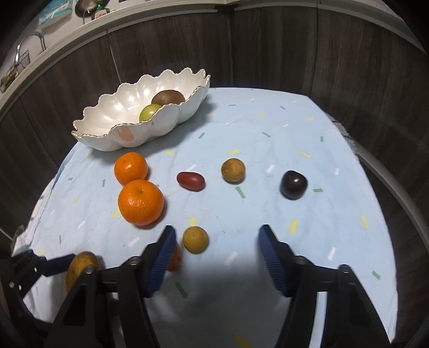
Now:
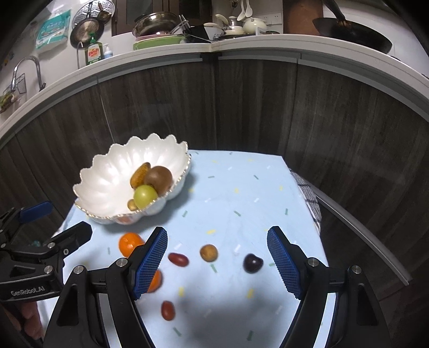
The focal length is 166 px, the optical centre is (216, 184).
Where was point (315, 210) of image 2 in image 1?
[352, 145]
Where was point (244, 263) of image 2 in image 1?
[282, 184]
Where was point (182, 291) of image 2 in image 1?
[193, 223]
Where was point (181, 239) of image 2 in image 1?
[196, 160]
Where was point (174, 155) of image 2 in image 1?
[189, 83]
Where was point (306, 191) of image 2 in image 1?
[338, 126]
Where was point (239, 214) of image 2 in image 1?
[268, 135]
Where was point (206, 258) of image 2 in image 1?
[230, 176]
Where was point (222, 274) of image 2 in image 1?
[253, 200]
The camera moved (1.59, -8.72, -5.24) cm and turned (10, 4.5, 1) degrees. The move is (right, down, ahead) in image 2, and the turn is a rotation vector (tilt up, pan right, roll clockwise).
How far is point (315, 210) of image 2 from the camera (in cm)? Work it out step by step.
Same point in image 1: (352, 145)
Lens distortion: too large to triangulate
Depth ≈ 29.1 cm
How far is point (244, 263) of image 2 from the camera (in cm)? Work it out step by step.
Same point in image 1: (282, 184)
Lens distortion: too large to triangulate
Depth ≈ 21.5 cm
